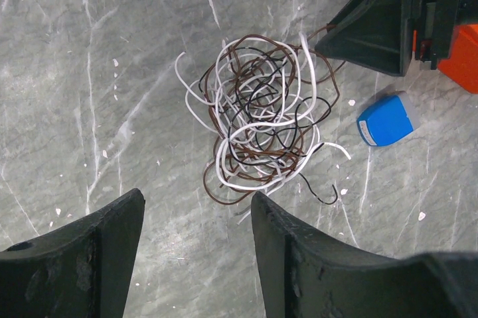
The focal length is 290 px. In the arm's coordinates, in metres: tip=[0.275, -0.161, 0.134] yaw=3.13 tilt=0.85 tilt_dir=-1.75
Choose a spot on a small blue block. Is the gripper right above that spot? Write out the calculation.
Small blue block: pixel (388, 120)
Where the gripper would land: (178, 171)
Gap right in the image ≈ 0.208 m
Gap up in the image ≈ 0.051 m
Image right, in the arm's axes = (cos(yaw), sin(yaw)) = (cos(3.13), sin(3.13)) = (-1.000, 0.012)
Image up, in the arm's axes = (-sin(yaw), cos(yaw)) = (-0.012, -1.000)
Move = gap right * image right + gap up * image up = 0.208 * (-1.000, 0.012) + 0.051 * (-0.012, -1.000) = (-0.209, -0.049) m
Target = tip + move = (0.275, -0.161) + (-0.209, -0.049) = (0.066, -0.210) m
Distance to move = sqrt((-0.209)^2 + (-0.049)^2) = 0.215 m
Lined up (within 0.02 m)? 0.215 >= 0.02, so no
